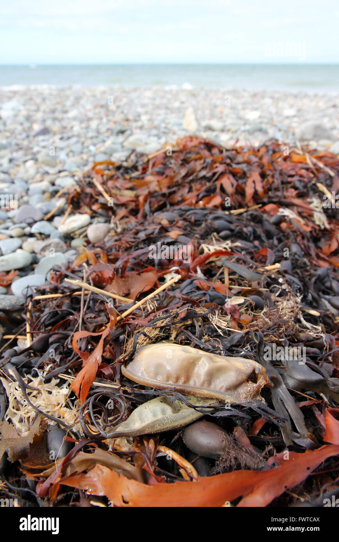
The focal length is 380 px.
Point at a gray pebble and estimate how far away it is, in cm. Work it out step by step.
Position in the image: (26, 284)
Edges: (12, 290), (44, 276)
Apparent size = sqrt((44 - 12)^2 + (290 - 276)^2) = 35 px
Physical size ≈ 3.8 cm
Depth = focal length * physical size / apparent size = 380 * 3.8 / 35 = 41.3 cm
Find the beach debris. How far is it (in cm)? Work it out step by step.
Position in the image: (197, 373)
Edges: (122, 365), (268, 383)
Apparent size = sqrt((268 - 122)^2 + (383 - 365)^2) = 147 px
Physical size ≈ 9.5 cm
Depth = focal length * physical size / apparent size = 380 * 9.5 / 147 = 24.6 cm
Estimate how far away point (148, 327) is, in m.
0.28
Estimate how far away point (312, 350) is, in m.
0.29
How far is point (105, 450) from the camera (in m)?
0.24
